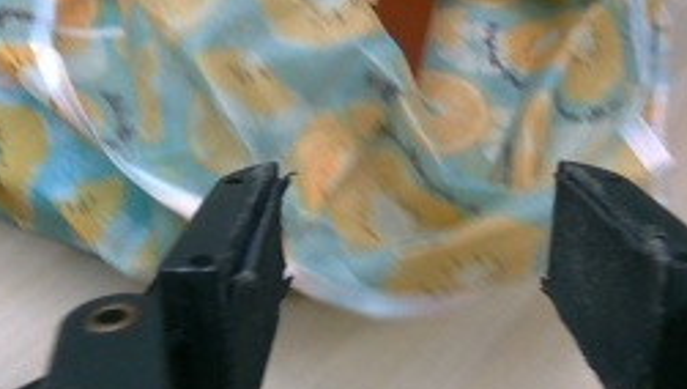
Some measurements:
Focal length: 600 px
Q: Taking depth into account, what's the distance between the point at [275, 354] and the point at [176, 308] (cm)?
A: about 14.6 centimetres
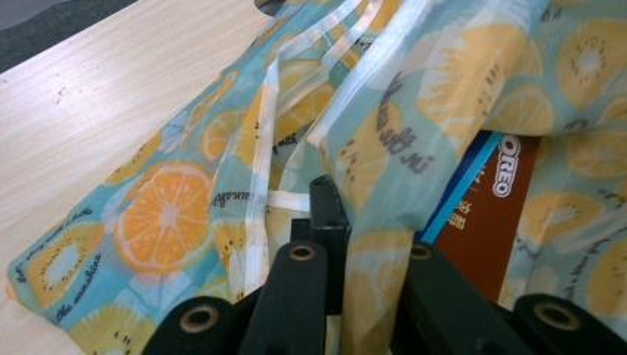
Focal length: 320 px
Q: Taking depth into account, what's the distance between the point at [513, 90] and the Oreo box at [479, 222] (cm)?
A: about 6.4 centimetres
